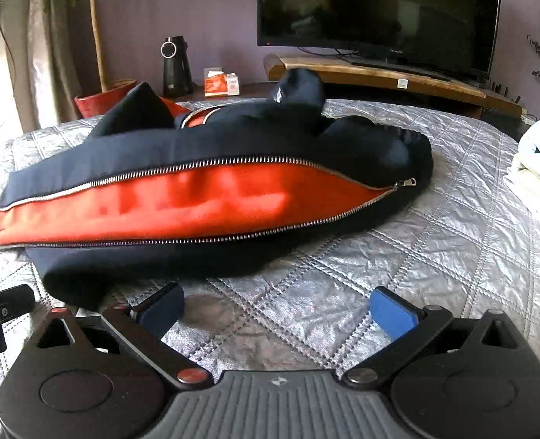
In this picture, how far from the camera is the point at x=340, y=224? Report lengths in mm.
Maybe 160mm.
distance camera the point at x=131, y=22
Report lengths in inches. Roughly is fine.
It's about 40in away.
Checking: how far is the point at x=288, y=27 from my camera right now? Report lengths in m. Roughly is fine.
That's 0.90m.
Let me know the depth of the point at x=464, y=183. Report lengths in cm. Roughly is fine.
The depth is 22cm.
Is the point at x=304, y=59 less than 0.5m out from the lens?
no
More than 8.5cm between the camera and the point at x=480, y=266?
yes
